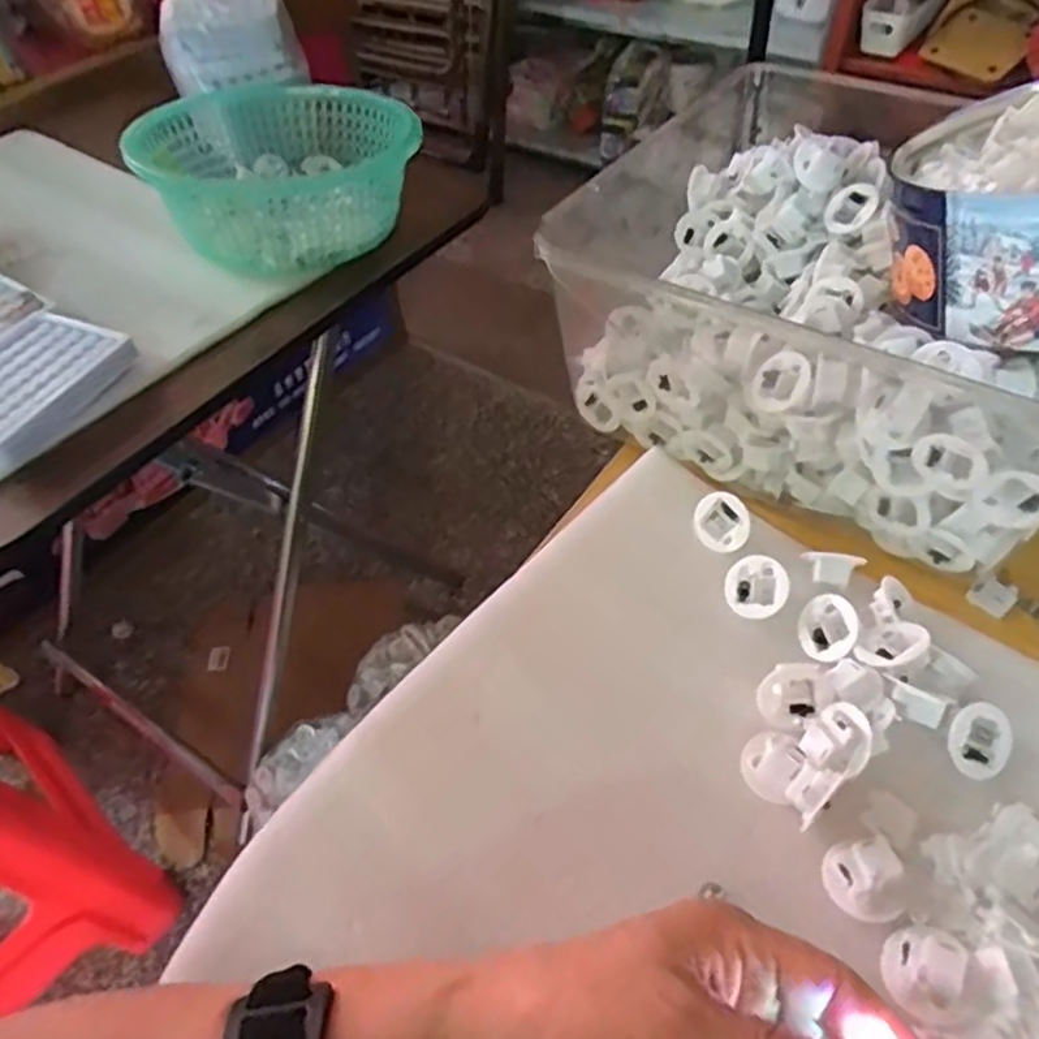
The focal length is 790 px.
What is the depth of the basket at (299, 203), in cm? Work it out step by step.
Opposite edges: (119, 139), (421, 146)
Physical size ~ 27.3 cm
Apparent size = sqrt((421 - 119)**2 + (146 - 139)**2) = 302 px
Depth = focal length * physical size / apparent size = 790 * 27.3 / 302 = 71.4 cm
